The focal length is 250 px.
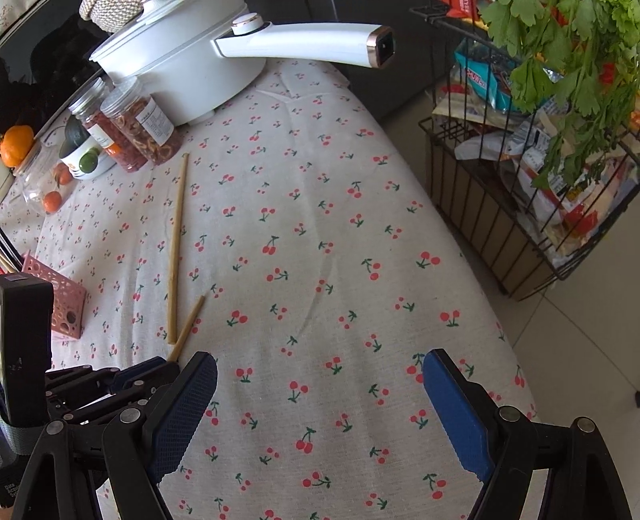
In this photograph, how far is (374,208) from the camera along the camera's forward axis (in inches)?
9.32

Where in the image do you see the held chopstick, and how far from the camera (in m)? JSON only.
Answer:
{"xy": [187, 324], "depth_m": 0.230}

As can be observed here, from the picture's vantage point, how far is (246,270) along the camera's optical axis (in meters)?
0.242

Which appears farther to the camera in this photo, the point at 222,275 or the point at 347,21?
the point at 347,21

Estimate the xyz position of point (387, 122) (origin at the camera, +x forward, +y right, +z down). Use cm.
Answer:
(69.4, 17.1, -38.3)

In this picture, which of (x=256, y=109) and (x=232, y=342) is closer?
(x=232, y=342)

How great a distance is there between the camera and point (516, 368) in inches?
6.36

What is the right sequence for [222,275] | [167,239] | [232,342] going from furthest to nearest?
[167,239] > [222,275] > [232,342]

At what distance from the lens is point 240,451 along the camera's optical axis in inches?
6.96

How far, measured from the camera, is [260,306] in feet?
0.736

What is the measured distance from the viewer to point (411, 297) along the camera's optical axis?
0.197m

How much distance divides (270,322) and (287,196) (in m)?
0.116

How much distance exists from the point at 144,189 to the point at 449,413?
1.309ft

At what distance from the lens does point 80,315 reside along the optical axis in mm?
268

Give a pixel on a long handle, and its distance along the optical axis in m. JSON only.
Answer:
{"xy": [303, 40], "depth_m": 0.216}

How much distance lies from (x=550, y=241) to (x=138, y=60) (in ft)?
1.777

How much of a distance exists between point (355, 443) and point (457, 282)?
12.9 centimetres

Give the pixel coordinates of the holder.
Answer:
(66, 303)

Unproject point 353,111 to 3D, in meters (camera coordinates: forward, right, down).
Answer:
(0.299, 0.035, -0.177)

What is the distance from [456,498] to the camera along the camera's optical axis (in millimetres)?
128
